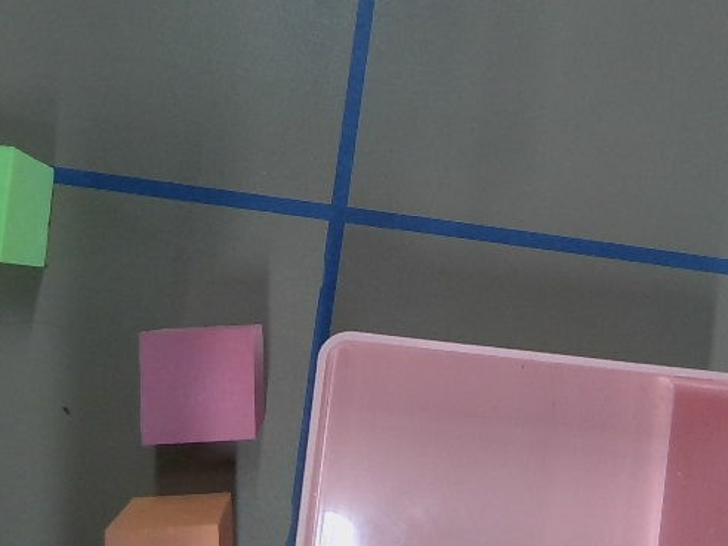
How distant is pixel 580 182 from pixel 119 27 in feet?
1.00

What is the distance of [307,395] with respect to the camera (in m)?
0.43

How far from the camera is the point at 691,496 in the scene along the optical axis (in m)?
0.41

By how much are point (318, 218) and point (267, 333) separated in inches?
3.12

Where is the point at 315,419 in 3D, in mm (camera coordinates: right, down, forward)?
(-23, 69, 321)

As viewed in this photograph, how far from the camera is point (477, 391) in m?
0.43

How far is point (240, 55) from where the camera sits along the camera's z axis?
16.89 inches

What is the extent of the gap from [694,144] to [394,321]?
23.0 centimetres

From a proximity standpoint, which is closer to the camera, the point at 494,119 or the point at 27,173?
the point at 27,173

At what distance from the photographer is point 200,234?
1.392 ft

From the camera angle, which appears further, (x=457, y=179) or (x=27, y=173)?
(x=457, y=179)

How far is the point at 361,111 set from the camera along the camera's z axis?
434 mm

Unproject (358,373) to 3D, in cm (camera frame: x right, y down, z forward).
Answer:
(-0.3, 6.3, 42.8)

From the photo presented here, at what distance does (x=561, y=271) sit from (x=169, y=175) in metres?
0.26

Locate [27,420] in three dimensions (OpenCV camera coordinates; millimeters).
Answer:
(-204, 90, 413)

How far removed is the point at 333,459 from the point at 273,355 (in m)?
0.07

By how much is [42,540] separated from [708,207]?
471 mm

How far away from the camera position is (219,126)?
0.43m

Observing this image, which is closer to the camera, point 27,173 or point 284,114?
point 27,173

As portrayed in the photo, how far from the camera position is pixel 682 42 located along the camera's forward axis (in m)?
0.45

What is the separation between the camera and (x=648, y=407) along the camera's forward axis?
0.44 m
